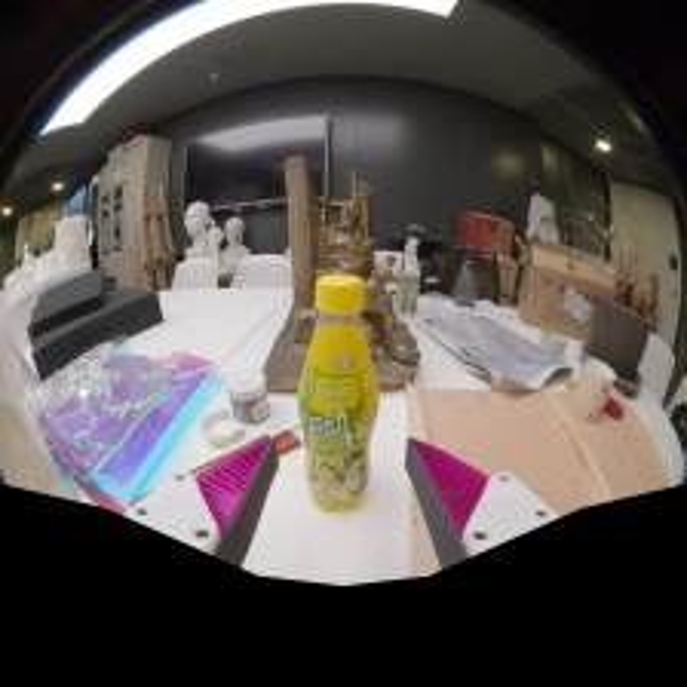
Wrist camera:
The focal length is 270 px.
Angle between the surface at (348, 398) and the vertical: 17 deg
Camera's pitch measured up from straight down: 65 deg
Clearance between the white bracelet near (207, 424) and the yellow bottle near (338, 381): 135 mm
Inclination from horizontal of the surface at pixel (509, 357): 6 deg
